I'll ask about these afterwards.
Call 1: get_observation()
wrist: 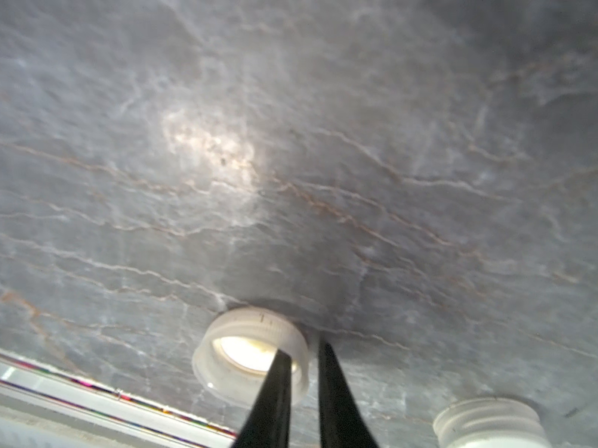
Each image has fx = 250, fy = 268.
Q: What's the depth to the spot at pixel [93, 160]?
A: 68 millimetres.
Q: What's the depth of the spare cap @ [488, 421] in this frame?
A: 96 millimetres.
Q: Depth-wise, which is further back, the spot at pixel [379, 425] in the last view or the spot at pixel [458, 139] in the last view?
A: It would be the spot at pixel [379, 425] in the last view.
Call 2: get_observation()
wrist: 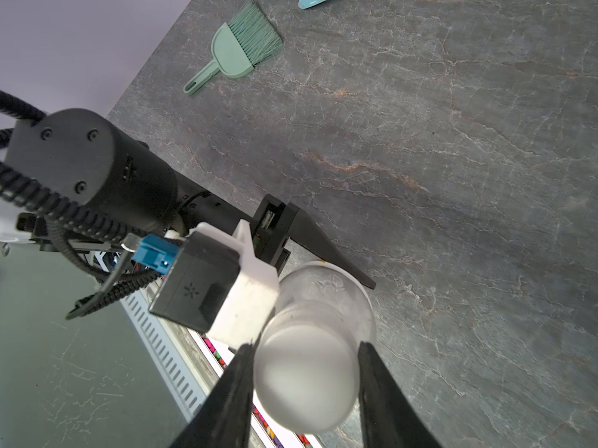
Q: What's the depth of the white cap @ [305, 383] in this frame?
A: That's 88 millimetres.
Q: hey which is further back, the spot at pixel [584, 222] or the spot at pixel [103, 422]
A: the spot at pixel [103, 422]
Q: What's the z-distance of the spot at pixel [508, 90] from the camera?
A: Looks like 302 millimetres.
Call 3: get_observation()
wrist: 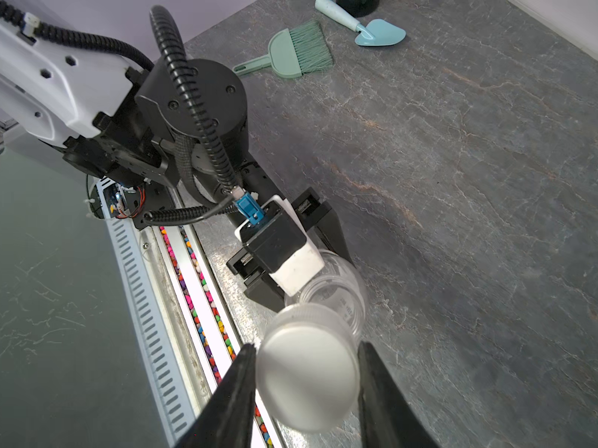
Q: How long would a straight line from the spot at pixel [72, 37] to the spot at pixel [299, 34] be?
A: Close to 431 millimetres.
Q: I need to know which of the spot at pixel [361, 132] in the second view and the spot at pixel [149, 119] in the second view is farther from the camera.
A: The spot at pixel [149, 119] in the second view is more distant.
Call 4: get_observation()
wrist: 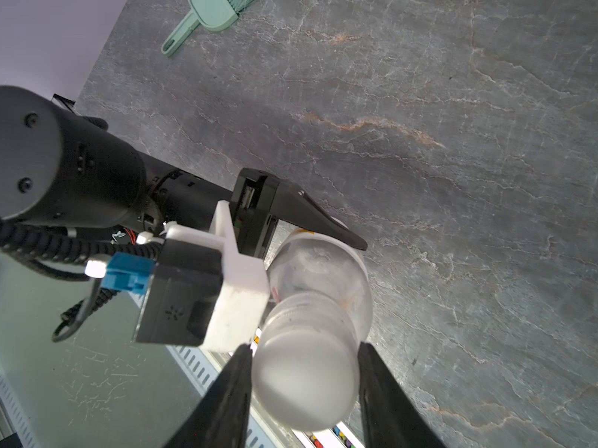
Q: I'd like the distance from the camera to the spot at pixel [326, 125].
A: The spot at pixel [326, 125] sits about 319 millimetres away.
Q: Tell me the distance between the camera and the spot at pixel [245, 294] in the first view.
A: It's 86 millimetres away.
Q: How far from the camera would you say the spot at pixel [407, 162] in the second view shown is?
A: Its depth is about 325 millimetres.
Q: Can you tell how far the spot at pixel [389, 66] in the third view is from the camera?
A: 457 millimetres or so.
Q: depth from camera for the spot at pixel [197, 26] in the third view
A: 556 millimetres.
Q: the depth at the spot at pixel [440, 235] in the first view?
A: It's roughly 67 millimetres from the lens.
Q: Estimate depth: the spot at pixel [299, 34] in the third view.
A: The camera is 502 millimetres from the spot at pixel [299, 34] in the third view.
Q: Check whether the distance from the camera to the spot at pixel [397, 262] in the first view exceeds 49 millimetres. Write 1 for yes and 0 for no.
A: 1
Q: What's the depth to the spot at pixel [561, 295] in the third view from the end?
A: It's roughly 254 millimetres from the lens.
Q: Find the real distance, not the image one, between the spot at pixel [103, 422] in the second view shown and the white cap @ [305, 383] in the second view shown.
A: I get 499 millimetres.
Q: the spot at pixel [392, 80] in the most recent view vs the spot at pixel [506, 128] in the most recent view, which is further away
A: It would be the spot at pixel [392, 80] in the most recent view.
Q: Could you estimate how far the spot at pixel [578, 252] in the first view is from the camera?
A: I'd estimate 65 millimetres.
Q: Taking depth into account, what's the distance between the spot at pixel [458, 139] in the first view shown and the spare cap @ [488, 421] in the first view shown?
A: Roughly 104 millimetres.
